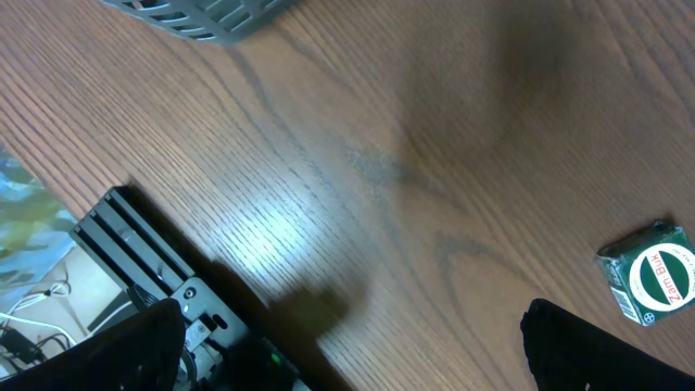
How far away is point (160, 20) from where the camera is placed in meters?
0.239

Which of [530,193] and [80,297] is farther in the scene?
[80,297]

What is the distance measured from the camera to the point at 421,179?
0.314 metres

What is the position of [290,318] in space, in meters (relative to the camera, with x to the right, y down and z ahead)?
(-0.057, 0.115, 0.329)

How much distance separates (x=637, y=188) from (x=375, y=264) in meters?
0.239

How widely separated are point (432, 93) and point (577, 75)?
0.125 metres

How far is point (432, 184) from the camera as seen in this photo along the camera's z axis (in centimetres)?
31.4

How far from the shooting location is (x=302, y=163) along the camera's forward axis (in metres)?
0.318

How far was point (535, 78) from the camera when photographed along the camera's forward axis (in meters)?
0.303

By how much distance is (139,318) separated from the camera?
0.259 ft

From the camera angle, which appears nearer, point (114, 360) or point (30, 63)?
point (114, 360)

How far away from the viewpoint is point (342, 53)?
0.310 meters

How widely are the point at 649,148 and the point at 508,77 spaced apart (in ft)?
0.448

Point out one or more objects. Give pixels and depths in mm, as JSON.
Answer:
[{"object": "packet", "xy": [652, 275], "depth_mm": 284}]

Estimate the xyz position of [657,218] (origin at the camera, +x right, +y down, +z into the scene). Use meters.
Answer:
(0.269, 0.020, 0.306)

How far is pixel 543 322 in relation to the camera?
0.086m

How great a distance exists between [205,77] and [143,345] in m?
0.290
